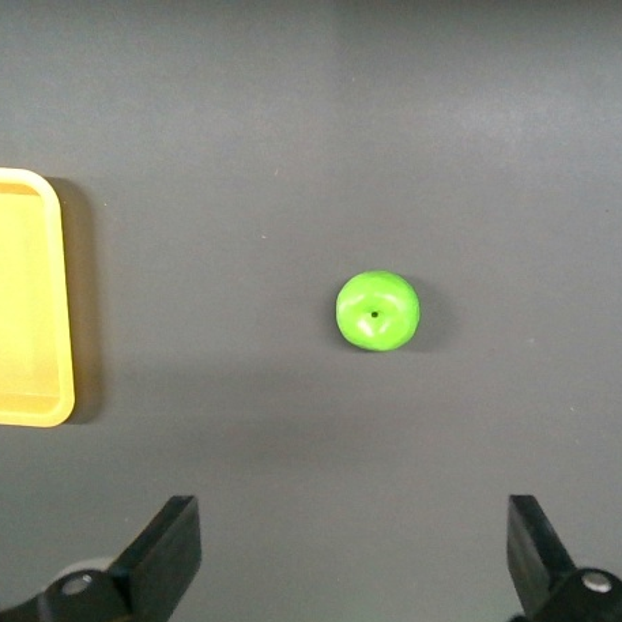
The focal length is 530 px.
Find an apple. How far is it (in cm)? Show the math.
Location: (379, 305)
Opposite edges: (336, 311), (418, 311)
Apparent size = 418 - 336 = 82 px
Actual size ~ 7.5 cm
Depth = focal length * actual size / apparent size = 530 * 7.5 / 82 = 48.5 cm
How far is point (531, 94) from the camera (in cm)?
49.1
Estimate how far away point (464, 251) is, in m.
0.525
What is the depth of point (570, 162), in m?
0.502
